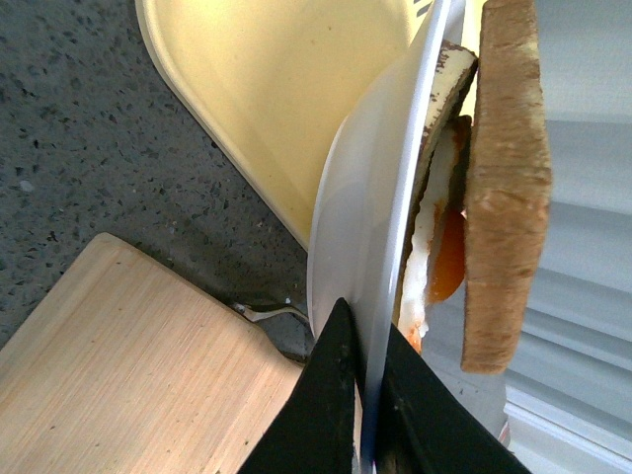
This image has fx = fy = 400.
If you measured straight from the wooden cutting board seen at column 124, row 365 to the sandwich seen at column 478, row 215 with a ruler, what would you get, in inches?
About 4.4 in, straight-line.

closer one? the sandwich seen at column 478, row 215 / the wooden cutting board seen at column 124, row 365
The sandwich, by the look of it.

